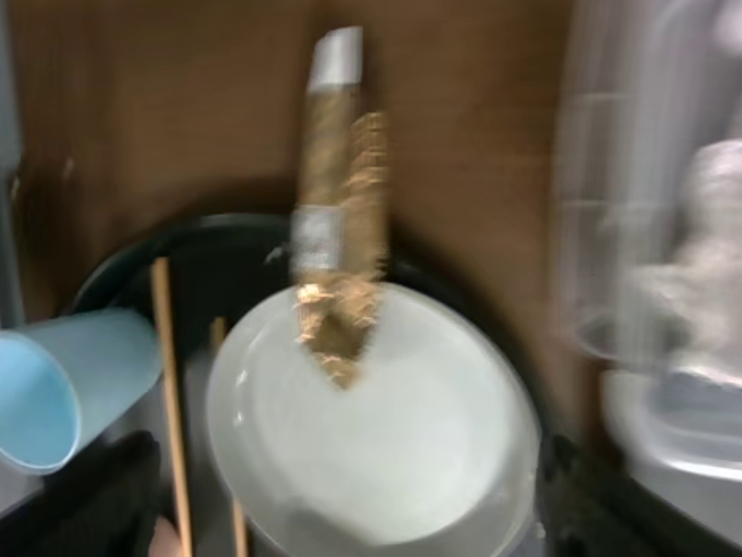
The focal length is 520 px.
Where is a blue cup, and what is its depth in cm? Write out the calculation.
Location: (35, 380)
Edge pixels: (52, 321), (79, 450)
Apparent span = sqrt((79 - 52)**2 + (450 - 321)**2) = 132 px
True span ~ 7.0 cm
Depth = focal length * true span / apparent span = 520 * 7.0 / 132 = 27.6 cm
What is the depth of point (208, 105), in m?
0.294
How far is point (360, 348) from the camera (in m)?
0.264
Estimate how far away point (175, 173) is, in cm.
30.9
